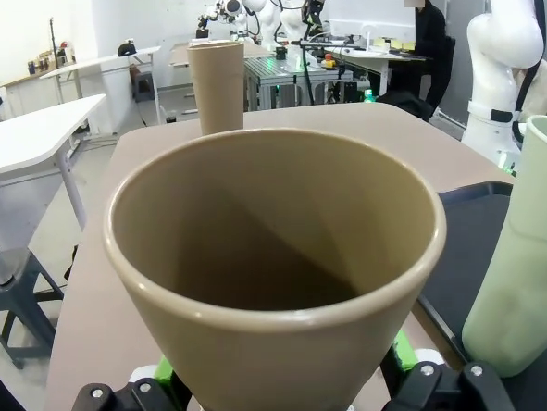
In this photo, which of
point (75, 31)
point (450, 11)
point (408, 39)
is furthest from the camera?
point (450, 11)

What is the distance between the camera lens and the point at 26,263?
0.99 m

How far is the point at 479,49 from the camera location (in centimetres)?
57.1

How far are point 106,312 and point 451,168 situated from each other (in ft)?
1.52

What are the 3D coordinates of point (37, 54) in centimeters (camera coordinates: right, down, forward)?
(-321.3, -205.6, 340.8)

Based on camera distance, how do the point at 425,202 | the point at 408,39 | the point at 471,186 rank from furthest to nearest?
the point at 408,39
the point at 471,186
the point at 425,202

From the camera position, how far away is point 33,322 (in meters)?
0.95

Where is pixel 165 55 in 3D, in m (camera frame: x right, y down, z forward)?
(-1.629, -2.258, 4.514)

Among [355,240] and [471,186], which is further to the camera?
[471,186]

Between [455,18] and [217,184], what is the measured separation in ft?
13.20

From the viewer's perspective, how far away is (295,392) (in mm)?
65

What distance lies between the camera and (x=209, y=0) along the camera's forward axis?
427.3 cm

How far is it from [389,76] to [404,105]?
37.2cm

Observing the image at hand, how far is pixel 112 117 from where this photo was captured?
3.26 metres

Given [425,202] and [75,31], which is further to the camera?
[75,31]

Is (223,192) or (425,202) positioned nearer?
(425,202)

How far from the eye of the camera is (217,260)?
0.408ft

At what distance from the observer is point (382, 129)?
57.4cm

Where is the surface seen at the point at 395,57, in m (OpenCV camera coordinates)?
(0.800, -0.968, 1.953)

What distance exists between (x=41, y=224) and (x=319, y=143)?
2.46 metres

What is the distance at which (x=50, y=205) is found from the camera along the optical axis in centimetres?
215.8

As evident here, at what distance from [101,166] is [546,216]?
3104mm

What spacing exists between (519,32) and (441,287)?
0.55 m
